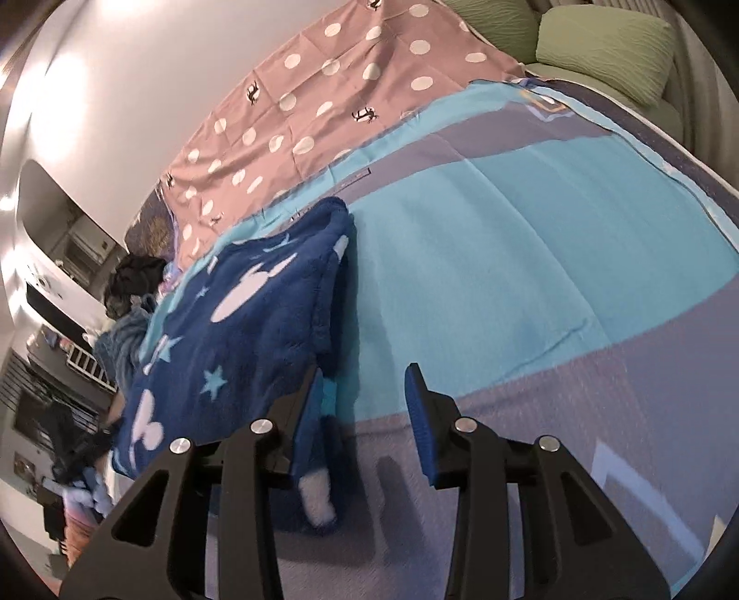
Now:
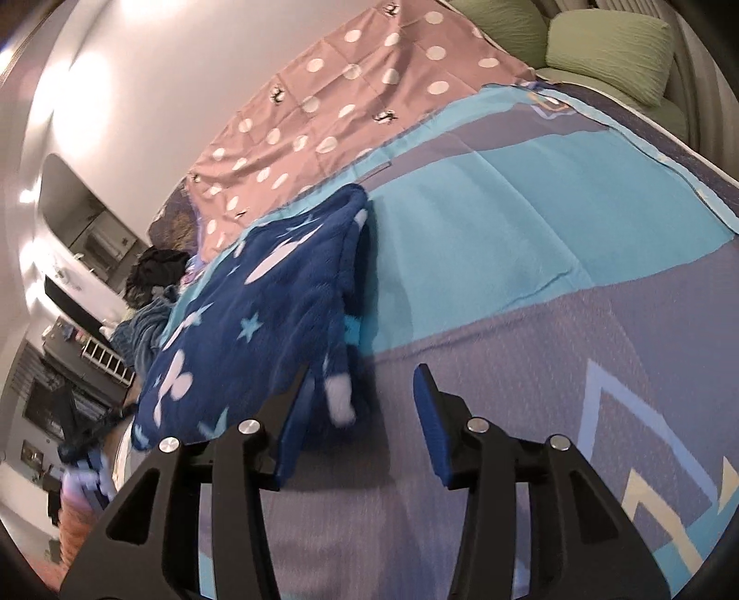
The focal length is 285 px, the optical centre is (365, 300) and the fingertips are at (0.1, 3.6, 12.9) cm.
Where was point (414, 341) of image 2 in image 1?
[398, 413]
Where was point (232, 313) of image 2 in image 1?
[197, 358]
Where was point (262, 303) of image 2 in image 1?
[225, 356]
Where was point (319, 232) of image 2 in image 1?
[292, 266]
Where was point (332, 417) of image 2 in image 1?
[309, 520]
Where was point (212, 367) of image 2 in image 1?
[181, 422]
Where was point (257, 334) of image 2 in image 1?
[222, 392]
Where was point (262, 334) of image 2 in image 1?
[227, 394]
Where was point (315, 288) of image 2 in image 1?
[284, 350]
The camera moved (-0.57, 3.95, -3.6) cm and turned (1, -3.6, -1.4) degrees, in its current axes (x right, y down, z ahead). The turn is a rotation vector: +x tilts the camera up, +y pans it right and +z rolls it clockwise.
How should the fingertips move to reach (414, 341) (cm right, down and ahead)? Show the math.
In image 1: (398, 413)
Lens distortion: small
With the camera's turn undone = (398, 413) rotated by (-1, 3.6, 1.4) degrees = (414, 421)
Parallax in y = 421 - 341 = 80 px
Pixels from centre = 421 - 300 = 121 px
Depth = (focal length × move down - pixels from centre × move ahead) / parallax = (285 × 3.95 - 121 × (-3.6)) / 80 = (1125.75 - (-435.6)) / 80 = 1561.35 / 80 = 19.5 cm
Right of the camera = (x - centre x) × depth / focal length = (414 - 365) × 19.5 / 285 = 3.4 cm
Down from the camera = (y - centre y) × depth / focal length = (341 - 300) × 19.5 / 285 = 2.8 cm
From the fingertips = (right, down, depth) - fingertips = (3.4, 2.8, 19.5) - (0.1, 3.6, 12.9) = (3.3, -0.8, 6.6) cm
If I closed now, would that point be between the fingertips? no
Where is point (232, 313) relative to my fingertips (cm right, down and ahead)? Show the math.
In image 1: (197, 358)
Lens distortion: too large to triangulate
Estimated depth ≈ 23.7 cm
Right of the camera ≈ -12.1 cm
Down from the camera ≈ 1.2 cm
From the fingertips = (right, down, depth) - fingertips = (-12.1, 1.2, 23.7) - (0.1, 3.6, 12.9) = (-12.2, -2.4, 10.8) cm
If I closed now, would that point be between the fingertips? no
